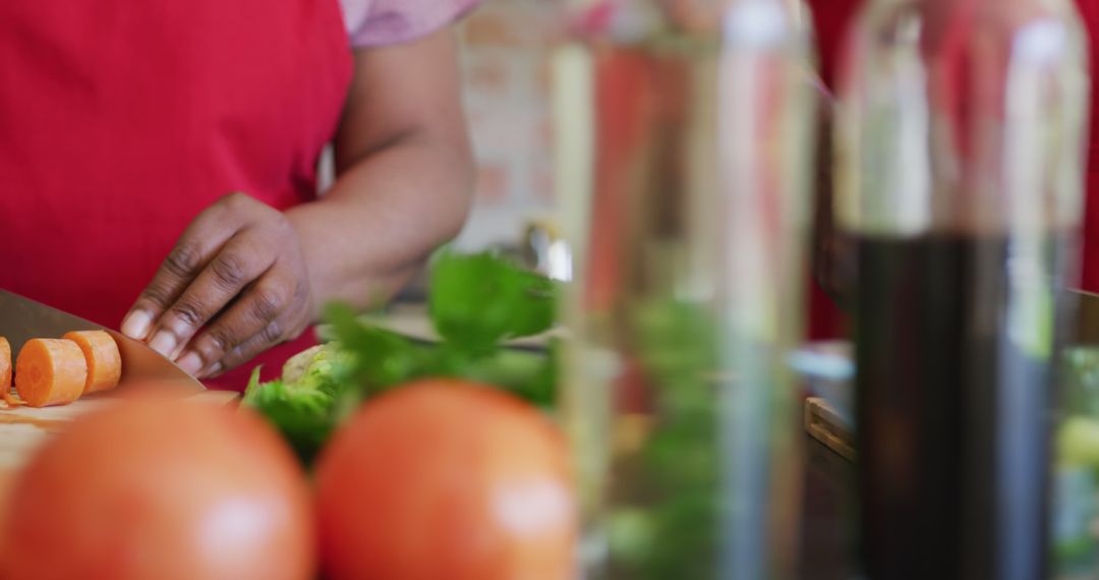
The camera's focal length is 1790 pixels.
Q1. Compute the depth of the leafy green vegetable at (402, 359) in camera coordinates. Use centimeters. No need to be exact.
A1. 104 cm

